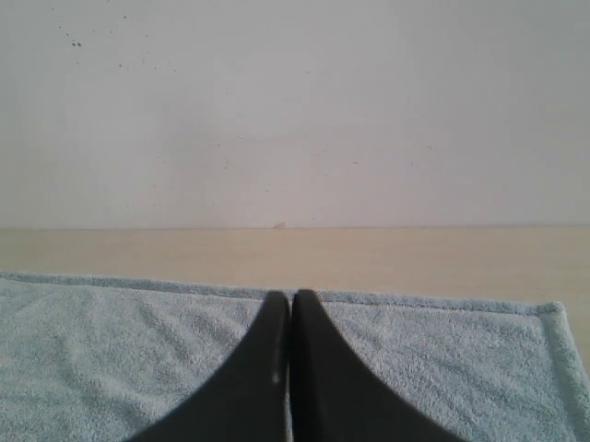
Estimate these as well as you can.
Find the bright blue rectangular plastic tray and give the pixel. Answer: not found
